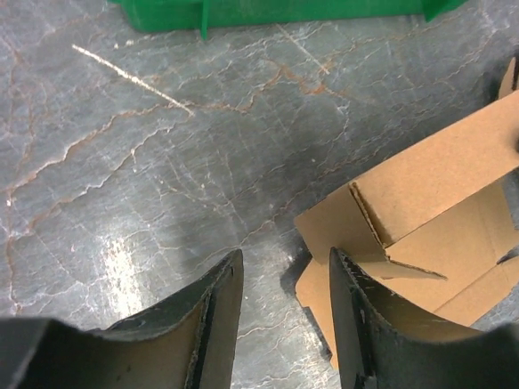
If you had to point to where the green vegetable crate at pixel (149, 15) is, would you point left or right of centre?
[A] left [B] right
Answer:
[A]
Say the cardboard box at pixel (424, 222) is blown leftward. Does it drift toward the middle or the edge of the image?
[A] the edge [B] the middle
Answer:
[B]
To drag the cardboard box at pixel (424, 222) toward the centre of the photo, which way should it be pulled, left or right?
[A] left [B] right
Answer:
[A]
